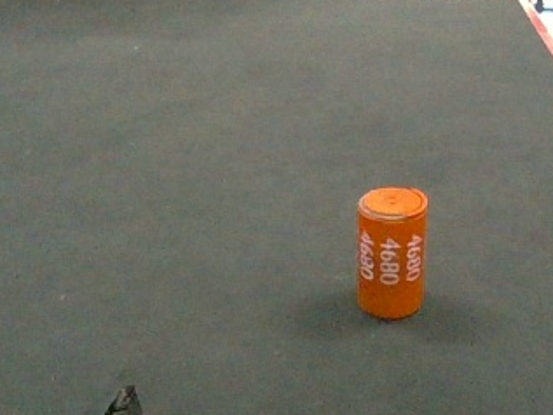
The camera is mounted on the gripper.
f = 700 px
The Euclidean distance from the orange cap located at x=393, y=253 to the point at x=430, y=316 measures 5.8cm.
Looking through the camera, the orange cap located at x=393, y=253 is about 43.5cm away.
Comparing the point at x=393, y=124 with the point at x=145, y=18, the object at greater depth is the point at x=145, y=18.
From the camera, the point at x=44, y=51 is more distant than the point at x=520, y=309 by 63.5cm.
